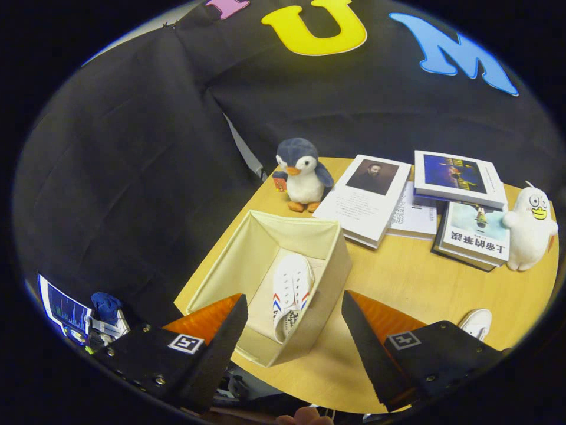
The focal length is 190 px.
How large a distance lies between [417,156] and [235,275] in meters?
0.55

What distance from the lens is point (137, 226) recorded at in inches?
27.67

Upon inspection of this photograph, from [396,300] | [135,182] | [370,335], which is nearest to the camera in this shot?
[370,335]

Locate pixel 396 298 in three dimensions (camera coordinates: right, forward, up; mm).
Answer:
(219, 294, -192)

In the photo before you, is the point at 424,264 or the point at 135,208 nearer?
the point at 424,264

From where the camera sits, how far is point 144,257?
748 millimetres

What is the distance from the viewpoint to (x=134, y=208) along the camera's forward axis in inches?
26.82

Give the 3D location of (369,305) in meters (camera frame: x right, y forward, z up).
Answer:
(0.057, 0.106, -0.071)

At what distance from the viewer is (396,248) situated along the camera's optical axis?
366mm

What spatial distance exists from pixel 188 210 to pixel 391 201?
896mm

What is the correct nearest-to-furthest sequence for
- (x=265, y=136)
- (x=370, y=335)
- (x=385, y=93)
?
(x=370, y=335)
(x=385, y=93)
(x=265, y=136)

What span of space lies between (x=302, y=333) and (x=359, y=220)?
10.89 inches

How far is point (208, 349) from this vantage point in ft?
0.21

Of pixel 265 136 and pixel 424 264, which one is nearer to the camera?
pixel 424 264

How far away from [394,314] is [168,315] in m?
1.23

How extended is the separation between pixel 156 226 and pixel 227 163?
0.53 meters

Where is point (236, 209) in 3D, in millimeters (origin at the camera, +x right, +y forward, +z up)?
(-280, 1132, 19)

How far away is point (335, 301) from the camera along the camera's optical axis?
1.099ft

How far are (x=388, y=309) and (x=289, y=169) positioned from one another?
40.5 centimetres

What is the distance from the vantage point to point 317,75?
1.628 ft

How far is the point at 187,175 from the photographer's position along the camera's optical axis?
857 mm

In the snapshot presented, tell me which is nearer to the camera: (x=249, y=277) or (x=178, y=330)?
(x=178, y=330)

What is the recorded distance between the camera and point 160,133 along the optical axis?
0.68 meters
